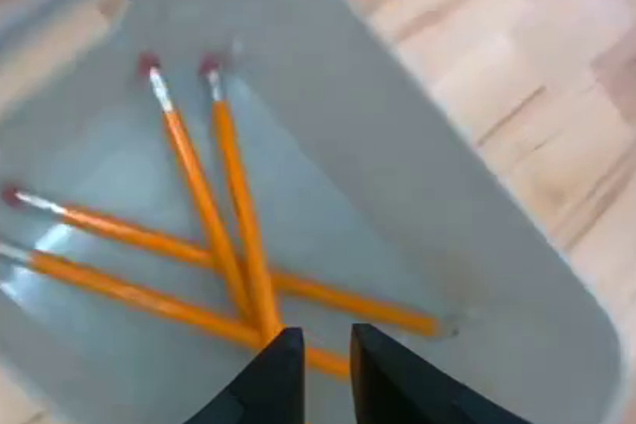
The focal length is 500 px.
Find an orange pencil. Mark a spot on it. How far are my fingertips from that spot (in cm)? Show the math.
Where the fingertips would meet: at (325, 348), depth: about 11.0 cm
Orange pencil: at (220, 245), depth: about 19.6 cm
Forward = object depth - fingertip depth = 19.6 - 11.0 = 8.6 cm
Right of the fingertips: about -3.3 cm
Down from the fingertips: about -2.5 cm
Distance = sqrt(forward^2 + right^2 + down^2) = sqrt(8.6^2 + (-3.3)^2 + (-2.5)^2) = 9.5 cm
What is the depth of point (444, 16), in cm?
23.7
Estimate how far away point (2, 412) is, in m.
0.182
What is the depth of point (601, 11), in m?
0.262
